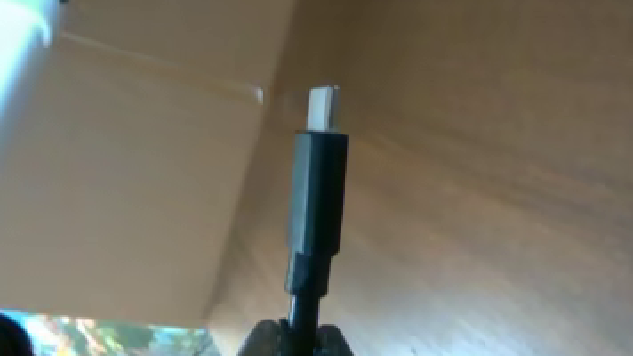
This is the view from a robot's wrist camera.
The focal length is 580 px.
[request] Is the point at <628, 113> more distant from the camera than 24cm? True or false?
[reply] true
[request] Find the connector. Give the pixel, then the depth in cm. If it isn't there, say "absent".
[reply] <317, 184>, 9.0cm
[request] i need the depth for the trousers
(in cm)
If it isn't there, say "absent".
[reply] absent
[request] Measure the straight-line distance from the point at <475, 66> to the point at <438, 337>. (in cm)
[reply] ~22.7cm
